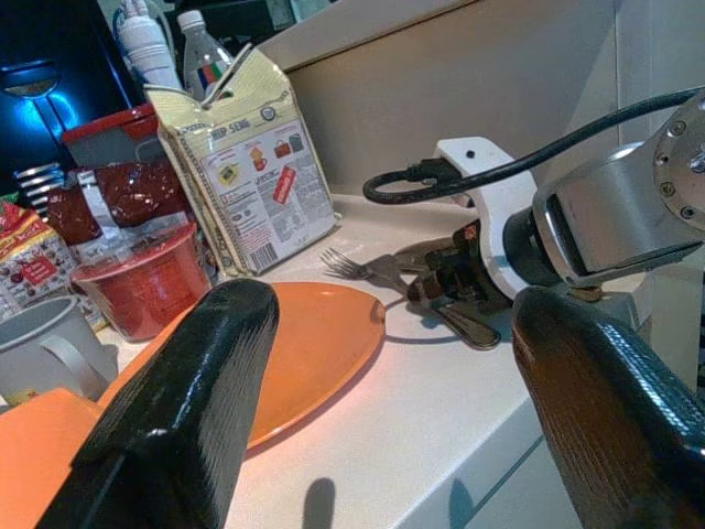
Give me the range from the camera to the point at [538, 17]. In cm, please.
28.8 centimetres.
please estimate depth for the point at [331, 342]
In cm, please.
33.0 centimetres.
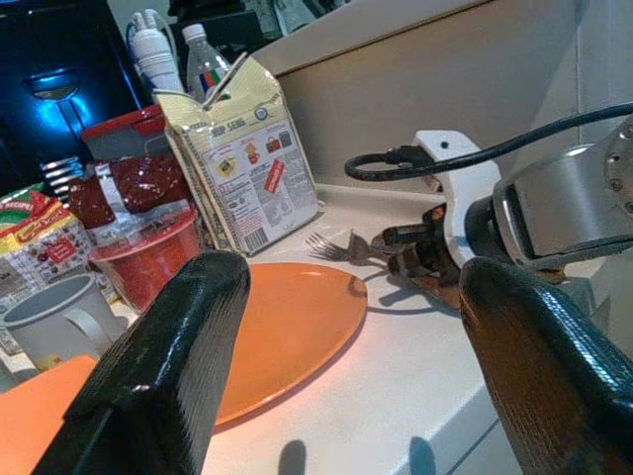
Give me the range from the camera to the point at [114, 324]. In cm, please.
37.6 centimetres.
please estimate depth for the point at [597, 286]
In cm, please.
29.3 centimetres.
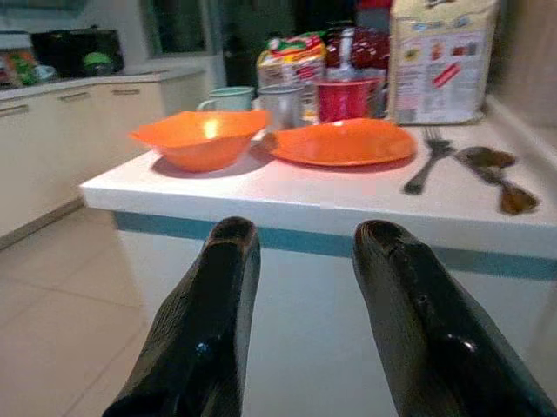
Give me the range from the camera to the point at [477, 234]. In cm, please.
31.7 centimetres.
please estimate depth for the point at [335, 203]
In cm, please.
36.2 centimetres.
